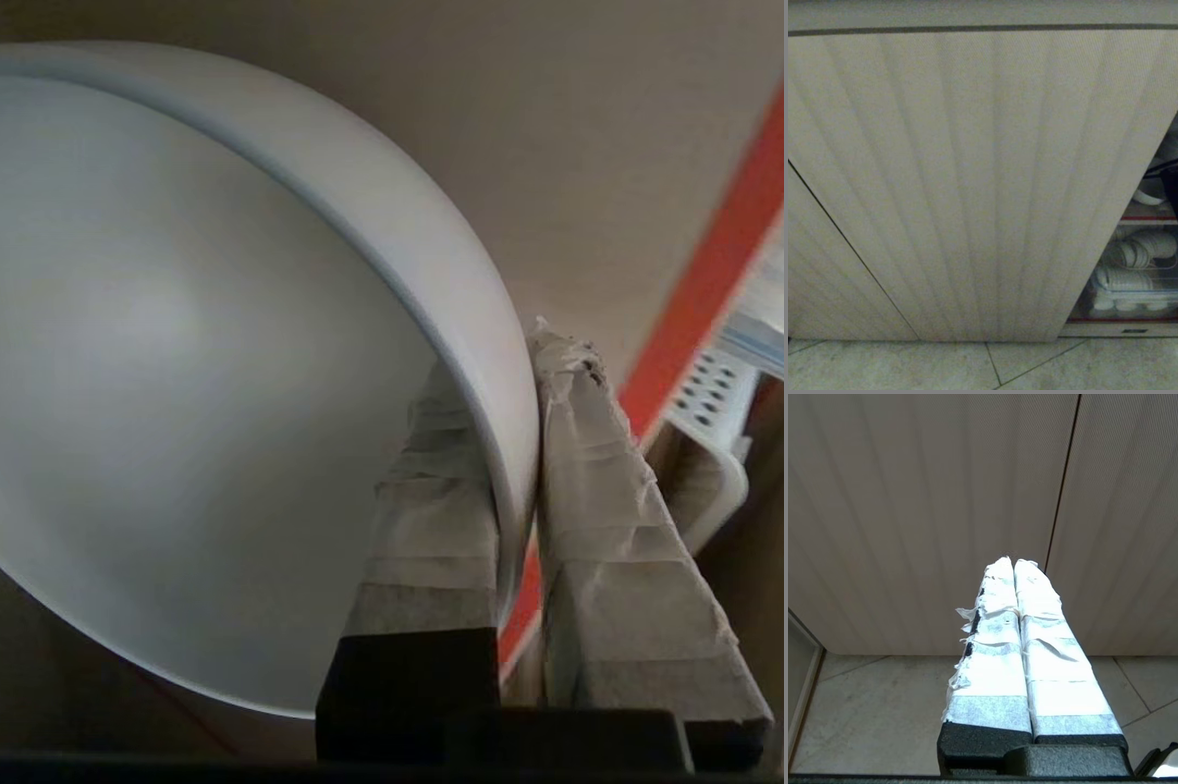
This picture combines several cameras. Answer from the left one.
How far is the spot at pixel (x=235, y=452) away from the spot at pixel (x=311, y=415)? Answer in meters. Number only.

0.019

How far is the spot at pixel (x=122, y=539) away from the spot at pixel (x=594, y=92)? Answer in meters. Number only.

0.132

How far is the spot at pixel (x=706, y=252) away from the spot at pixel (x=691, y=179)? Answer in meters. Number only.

0.013

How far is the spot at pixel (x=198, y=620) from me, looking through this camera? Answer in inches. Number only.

6.1

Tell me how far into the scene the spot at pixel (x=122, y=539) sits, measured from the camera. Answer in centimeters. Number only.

15.9

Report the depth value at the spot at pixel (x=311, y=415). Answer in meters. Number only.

0.162

